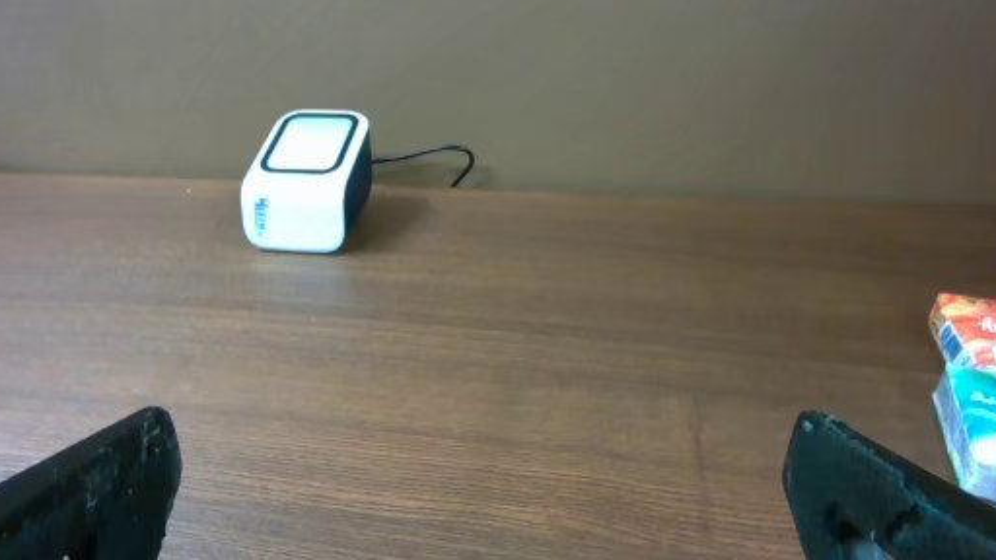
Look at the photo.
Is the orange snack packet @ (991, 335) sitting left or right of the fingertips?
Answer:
right
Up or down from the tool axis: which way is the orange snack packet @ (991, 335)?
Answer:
down
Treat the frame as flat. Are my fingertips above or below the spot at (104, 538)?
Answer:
above
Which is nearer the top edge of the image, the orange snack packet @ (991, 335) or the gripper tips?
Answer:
the orange snack packet @ (991, 335)
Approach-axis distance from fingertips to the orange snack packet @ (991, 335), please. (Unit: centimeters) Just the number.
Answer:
23.1
